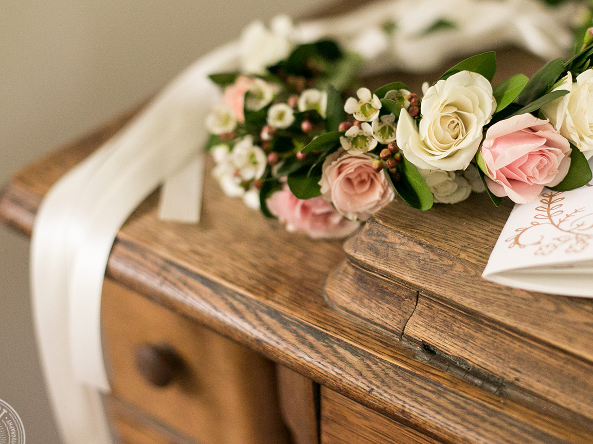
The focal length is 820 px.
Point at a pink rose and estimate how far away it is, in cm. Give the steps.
Position in the image: (309, 216)
Endpoints: (267, 200), (355, 231)
Size in the image = sqrt((355 - 267)^2 + (231 - 200)^2) = 93 px
True size ≈ 4.1 cm
Distance from the camera = focal length * true size / size in the image = 820 * 4.1 / 93 = 36.2 cm
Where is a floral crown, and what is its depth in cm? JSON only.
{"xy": [462, 106], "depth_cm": 31.0}
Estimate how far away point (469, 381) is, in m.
0.301
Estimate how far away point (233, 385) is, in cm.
37.2
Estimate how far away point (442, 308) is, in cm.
30.3
